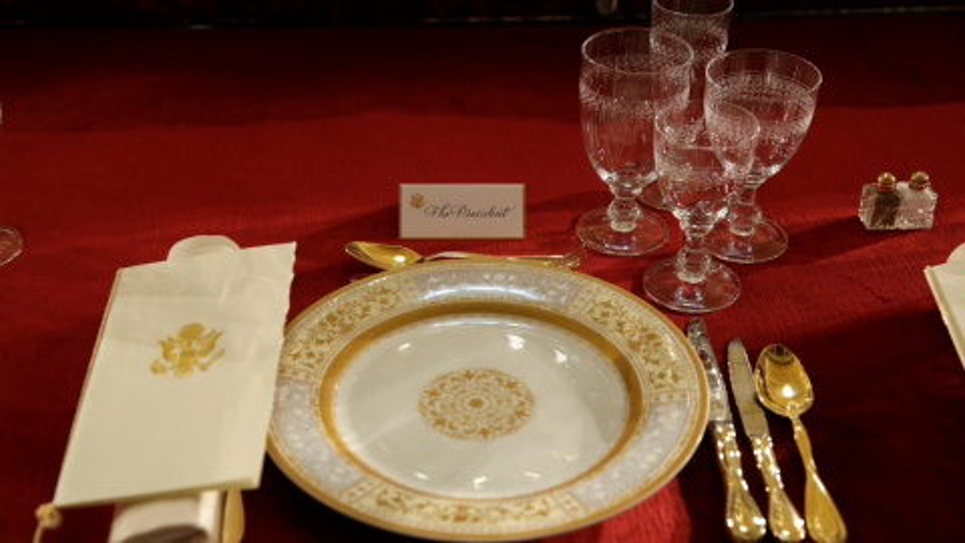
Question: From end to end, how long is the tall crystal goblet near (628, 129)? Answer in a sentence.
Answer: I'd say 0.17 m.

Question: If you measured the gold serving utensil near (411, 256) with a tape, what would you get along its longest side? Answer in a sentence.
Answer: I'd put the gold serving utensil near (411, 256) at 0.17 m.

Question: From the image, estimate how long the white place card really is. Tell me briefly.
Answer: Looks like 0.10 m.

